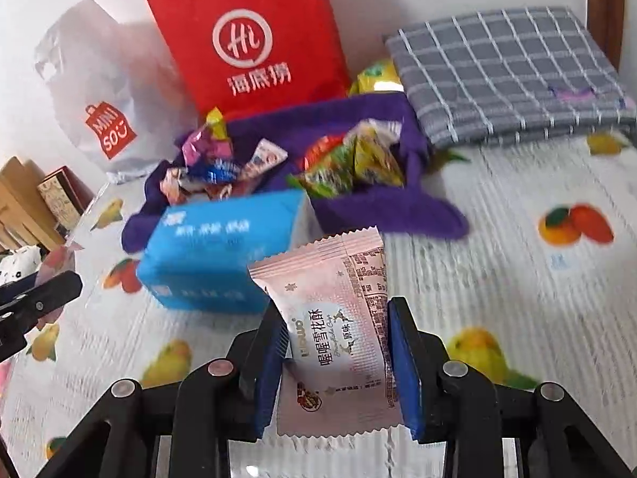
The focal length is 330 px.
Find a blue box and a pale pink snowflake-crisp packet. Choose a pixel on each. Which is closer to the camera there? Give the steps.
Blue box: at (202, 247), depth ≈ 24.9 cm
Pale pink snowflake-crisp packet: at (327, 286), depth ≈ 11.1 cm
Compare the depths: 11.1 < 24.9
Closer to the camera: pale pink snowflake-crisp packet
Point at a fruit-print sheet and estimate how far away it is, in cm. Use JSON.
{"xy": [582, 281], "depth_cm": 20.8}
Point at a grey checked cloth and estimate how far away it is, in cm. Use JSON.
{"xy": [502, 76], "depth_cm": 37.2}
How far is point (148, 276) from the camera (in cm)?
25.3
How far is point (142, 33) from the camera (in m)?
0.444
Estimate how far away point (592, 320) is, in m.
0.185
